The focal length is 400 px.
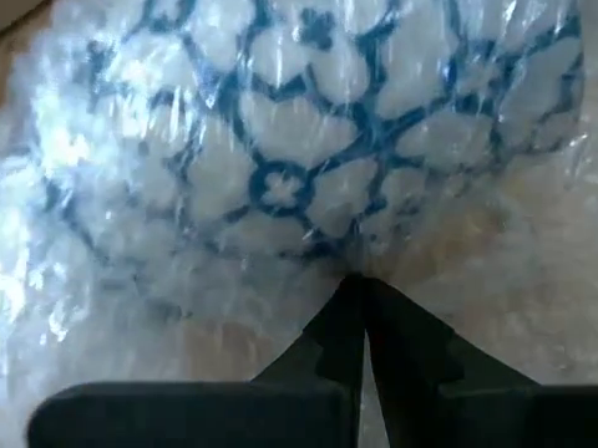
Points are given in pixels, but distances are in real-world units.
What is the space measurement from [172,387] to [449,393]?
3.7cm

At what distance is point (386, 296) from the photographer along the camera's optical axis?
91 mm

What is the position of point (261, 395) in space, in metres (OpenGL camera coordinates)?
(-0.003, -0.015, -0.035)

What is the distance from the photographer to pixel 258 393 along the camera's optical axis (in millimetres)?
35

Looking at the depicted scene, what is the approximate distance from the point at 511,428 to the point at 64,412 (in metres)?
0.04

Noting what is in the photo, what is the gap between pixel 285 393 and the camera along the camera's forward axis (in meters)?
0.03

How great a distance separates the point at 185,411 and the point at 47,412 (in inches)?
0.48

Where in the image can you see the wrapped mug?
(302, 138)

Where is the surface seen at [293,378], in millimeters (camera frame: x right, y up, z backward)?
(-1, -23, -59)

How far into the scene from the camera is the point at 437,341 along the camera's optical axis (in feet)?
0.23

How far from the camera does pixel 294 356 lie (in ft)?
0.21

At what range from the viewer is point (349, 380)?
60 millimetres

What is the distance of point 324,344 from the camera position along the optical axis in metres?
0.07

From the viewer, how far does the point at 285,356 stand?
0.215ft
